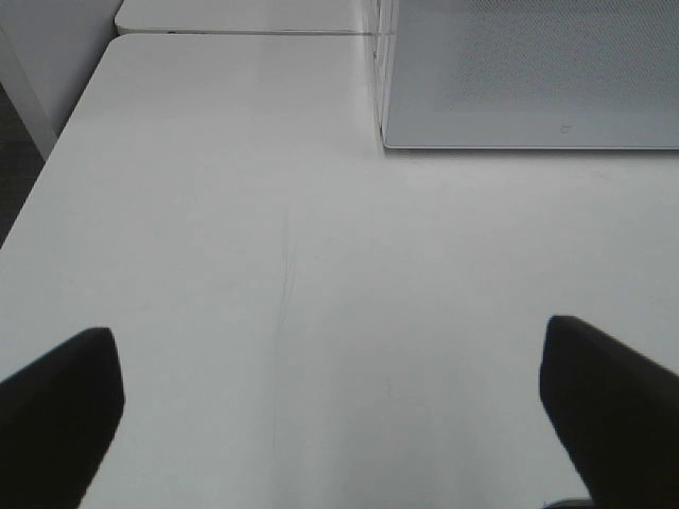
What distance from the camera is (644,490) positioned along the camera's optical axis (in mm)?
87

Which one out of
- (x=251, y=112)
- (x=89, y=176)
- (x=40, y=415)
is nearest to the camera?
(x=40, y=415)

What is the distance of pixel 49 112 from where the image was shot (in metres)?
0.574

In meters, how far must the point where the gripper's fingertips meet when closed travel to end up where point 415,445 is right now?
0.262

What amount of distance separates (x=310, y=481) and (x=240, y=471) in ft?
0.152

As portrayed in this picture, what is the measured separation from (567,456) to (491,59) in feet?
1.041

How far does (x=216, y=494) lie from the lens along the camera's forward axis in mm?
333

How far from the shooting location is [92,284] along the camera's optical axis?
44.1 centimetres

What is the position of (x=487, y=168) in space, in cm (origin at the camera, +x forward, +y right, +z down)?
(52.8, 15.1, -6.4)

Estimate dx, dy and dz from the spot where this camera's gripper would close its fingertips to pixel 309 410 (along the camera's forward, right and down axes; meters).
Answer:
(0.247, -0.020, 0.094)

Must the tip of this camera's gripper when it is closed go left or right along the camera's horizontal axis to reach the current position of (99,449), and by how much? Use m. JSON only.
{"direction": "left", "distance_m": 0.050}

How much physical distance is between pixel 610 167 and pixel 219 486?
0.456 metres

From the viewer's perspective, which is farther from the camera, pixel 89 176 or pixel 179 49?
pixel 179 49

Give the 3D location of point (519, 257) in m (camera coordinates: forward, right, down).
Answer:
(0.455, 0.157, 0.022)

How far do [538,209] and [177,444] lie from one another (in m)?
0.364

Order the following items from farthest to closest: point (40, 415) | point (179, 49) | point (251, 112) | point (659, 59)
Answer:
point (179, 49)
point (251, 112)
point (659, 59)
point (40, 415)

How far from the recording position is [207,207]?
0.498 metres

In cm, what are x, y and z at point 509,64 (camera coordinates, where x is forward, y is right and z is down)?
(46.4, 15.2, -14.7)

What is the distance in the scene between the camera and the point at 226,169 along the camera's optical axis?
534 millimetres

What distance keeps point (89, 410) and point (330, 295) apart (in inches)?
12.94

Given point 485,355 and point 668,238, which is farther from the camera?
point 668,238

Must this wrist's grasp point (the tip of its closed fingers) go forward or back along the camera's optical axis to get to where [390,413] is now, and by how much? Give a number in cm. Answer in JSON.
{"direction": "forward", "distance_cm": 24.6}

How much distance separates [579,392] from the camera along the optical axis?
0.106 meters

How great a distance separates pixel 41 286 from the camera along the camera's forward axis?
0.440 meters

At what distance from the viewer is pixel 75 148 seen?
1.824ft

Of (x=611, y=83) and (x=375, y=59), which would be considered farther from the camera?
(x=375, y=59)

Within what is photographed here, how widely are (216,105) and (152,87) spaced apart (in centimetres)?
8.9
